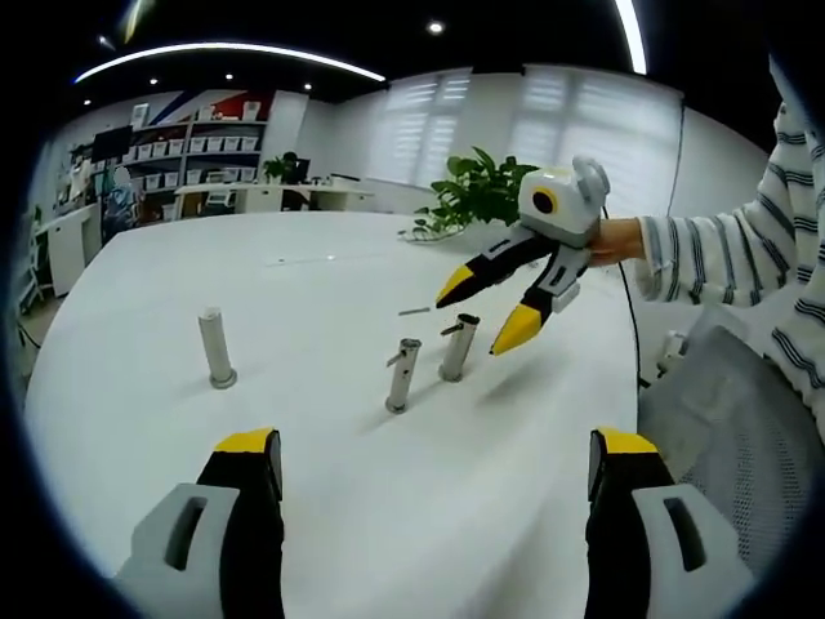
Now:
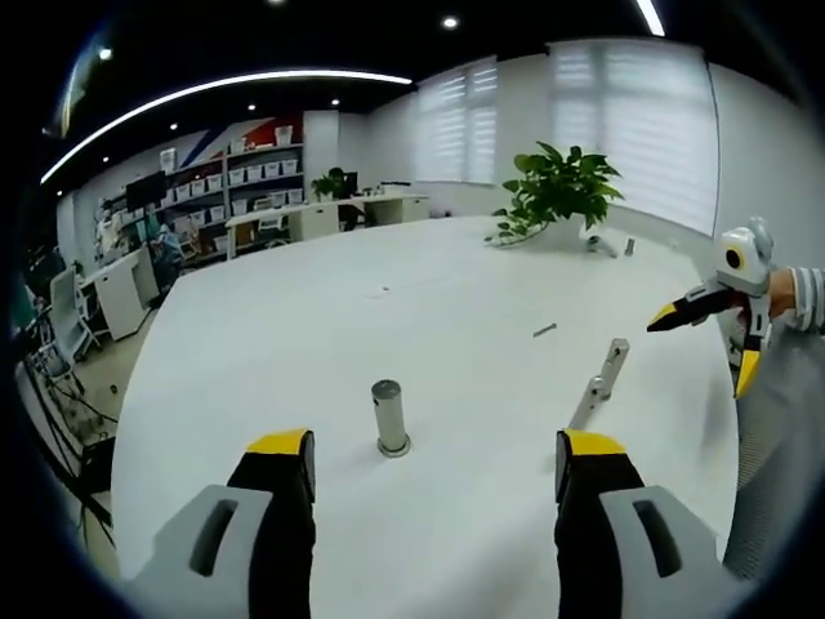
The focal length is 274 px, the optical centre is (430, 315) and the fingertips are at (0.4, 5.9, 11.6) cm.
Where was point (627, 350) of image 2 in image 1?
[474, 326]
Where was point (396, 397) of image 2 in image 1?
[216, 321]
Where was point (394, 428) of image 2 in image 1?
[219, 359]
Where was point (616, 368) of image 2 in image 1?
[464, 346]
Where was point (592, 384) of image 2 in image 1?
[401, 346]
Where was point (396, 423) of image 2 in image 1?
[220, 354]
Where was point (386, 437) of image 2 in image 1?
[214, 369]
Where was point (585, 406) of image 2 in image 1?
[400, 371]
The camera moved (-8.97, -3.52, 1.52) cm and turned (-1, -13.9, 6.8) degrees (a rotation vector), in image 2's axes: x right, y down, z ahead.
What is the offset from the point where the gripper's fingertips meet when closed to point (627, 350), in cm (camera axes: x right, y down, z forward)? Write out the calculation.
In image 1: (474, 326)
Lens distortion: too large to triangulate
Estimated depth ≈ 20.7 cm
Right of the camera ≈ 18.4 cm
Down from the camera ≈ 3.2 cm
From the fingertips = (right, down, depth) − fingertips = (18.4, 3.2, 20.7) − (0.4, 5.9, 11.6) = (18.0, -2.7, 9.1) cm
If I closed now, would that point be between the fingertips? no
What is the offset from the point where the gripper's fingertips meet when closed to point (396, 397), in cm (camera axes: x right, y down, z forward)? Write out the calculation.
In image 1: (216, 321)
Lens distortion: too large to triangulate
Estimated depth ≈ 17.0 cm
Right of the camera ≈ -2.2 cm
Down from the camera ≈ 5.3 cm
From the fingertips = (right, down, depth) − fingertips = (-2.2, 5.3, 17.0) − (0.4, 5.9, 11.6) = (-2.6, -0.6, 5.4) cm
If I closed now, would that point be between the fingertips? no
